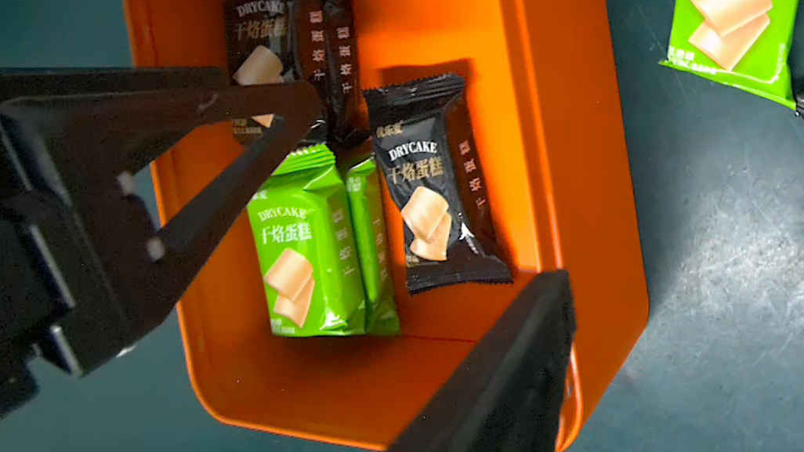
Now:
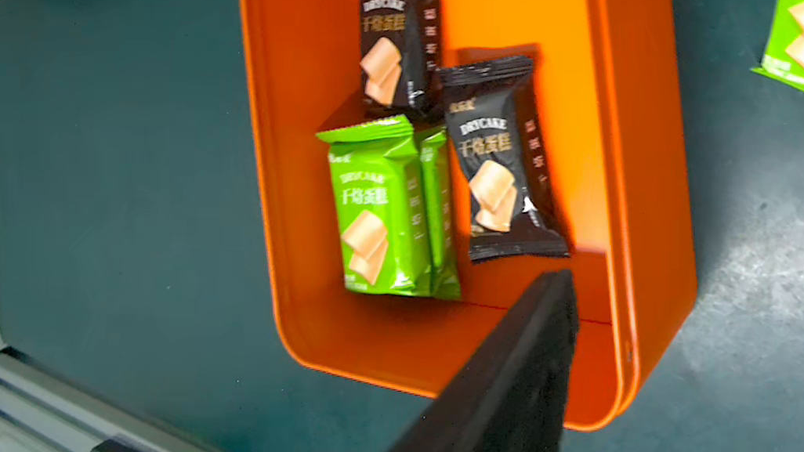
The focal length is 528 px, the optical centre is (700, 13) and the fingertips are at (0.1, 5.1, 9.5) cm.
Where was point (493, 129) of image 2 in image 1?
[423, 153]
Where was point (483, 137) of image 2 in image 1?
[413, 162]
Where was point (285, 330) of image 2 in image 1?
[202, 387]
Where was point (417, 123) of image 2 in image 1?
[337, 150]
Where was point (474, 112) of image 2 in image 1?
[402, 136]
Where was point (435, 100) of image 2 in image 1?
[353, 124]
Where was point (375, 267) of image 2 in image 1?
[303, 308]
